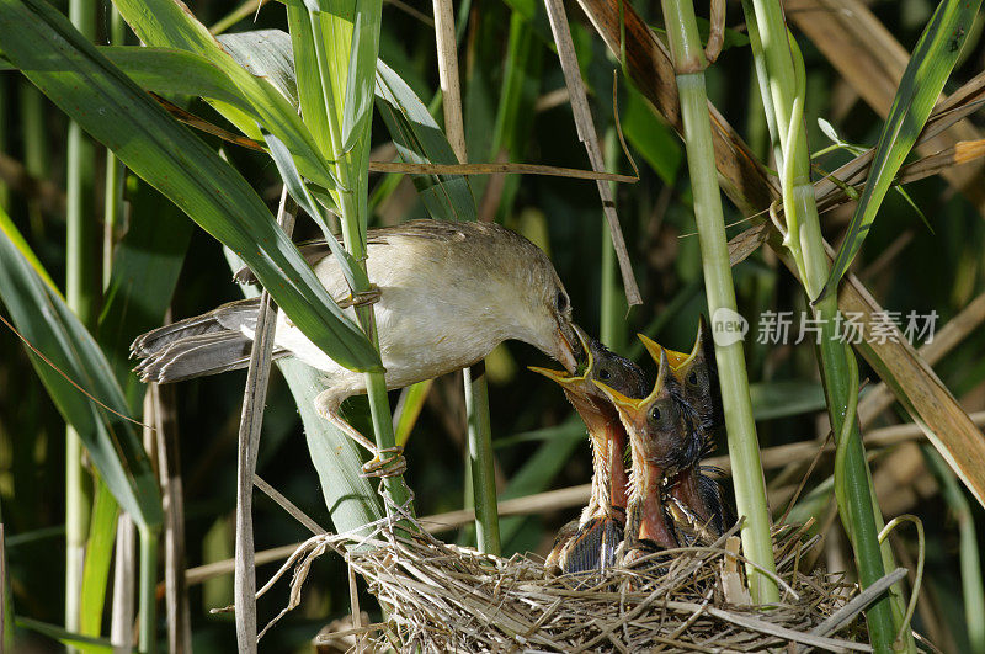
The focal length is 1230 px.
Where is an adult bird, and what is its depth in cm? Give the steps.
Position in the image: (411, 313)
Edge pixels: (138, 365), (559, 283)
Apparent size = √((559 - 138)² + (365 - 283)²) = 429 px
Actual size ≈ 11.5 cm
Distance from the camera = focal length · actual size / apparent size = 1230 · 11.5 / 429 = 33.0 cm
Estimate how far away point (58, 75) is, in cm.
23.5
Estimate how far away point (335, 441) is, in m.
0.319
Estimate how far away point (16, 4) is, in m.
0.228
